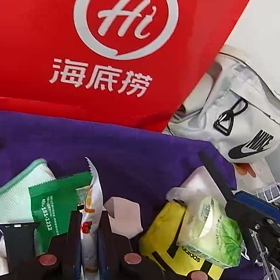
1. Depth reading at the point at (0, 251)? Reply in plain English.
Roughly 11.3 centimeters.
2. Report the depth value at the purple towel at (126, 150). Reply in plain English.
The purple towel at (126, 150) sits about 25.3 centimeters away.
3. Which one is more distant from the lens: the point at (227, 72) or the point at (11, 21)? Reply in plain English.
It's the point at (227, 72).
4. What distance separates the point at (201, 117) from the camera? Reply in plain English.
Approximately 31.0 centimeters.
